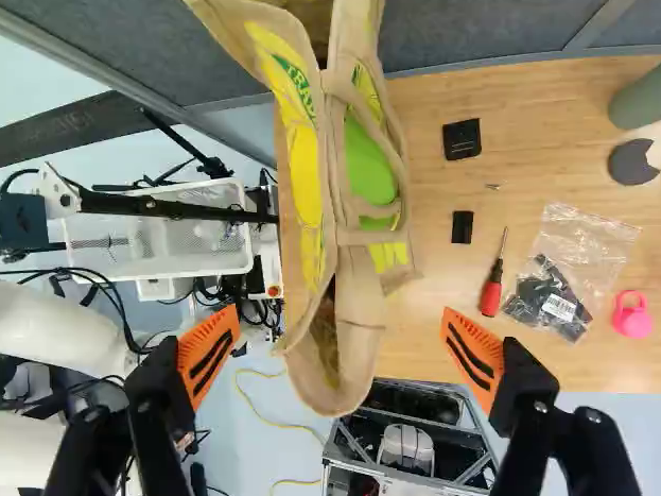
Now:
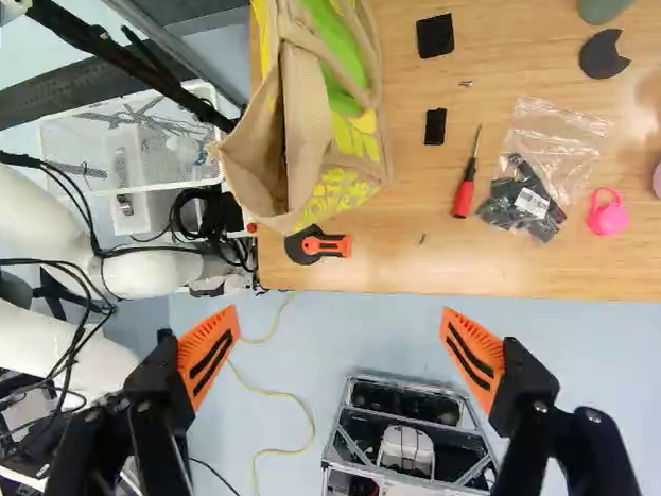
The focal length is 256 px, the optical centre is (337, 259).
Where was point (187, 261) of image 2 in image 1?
hidden
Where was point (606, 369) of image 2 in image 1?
[620, 406]
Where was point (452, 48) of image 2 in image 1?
[479, 151]
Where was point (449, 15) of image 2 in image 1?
[476, 120]
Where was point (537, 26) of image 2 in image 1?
[566, 130]
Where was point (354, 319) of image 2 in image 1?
hidden
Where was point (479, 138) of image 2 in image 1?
[505, 239]
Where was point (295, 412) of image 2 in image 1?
[311, 445]
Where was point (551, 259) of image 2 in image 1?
[577, 356]
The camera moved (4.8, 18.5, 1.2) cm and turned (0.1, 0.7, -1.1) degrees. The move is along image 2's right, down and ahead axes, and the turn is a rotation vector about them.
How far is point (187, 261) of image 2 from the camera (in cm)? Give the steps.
Same point in image 1: hidden, so can't triangulate
Depth ≈ 61.0 cm
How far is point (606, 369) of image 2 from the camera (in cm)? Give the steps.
Same point in image 1: (620, 406)
Lens distortion: too large to triangulate
Depth ≈ 102.7 cm
